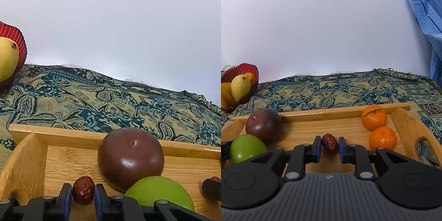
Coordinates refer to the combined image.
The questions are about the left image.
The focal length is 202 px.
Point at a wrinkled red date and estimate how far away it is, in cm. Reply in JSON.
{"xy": [83, 190], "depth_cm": 15.6}
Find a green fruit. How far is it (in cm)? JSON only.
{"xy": [160, 193], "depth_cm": 12.3}
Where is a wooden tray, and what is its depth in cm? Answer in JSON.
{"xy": [31, 158], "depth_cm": 17.7}
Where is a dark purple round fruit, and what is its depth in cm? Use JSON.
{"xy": [130, 158], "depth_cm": 16.6}
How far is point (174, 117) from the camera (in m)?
0.351
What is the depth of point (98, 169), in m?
0.202
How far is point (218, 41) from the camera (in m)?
0.470
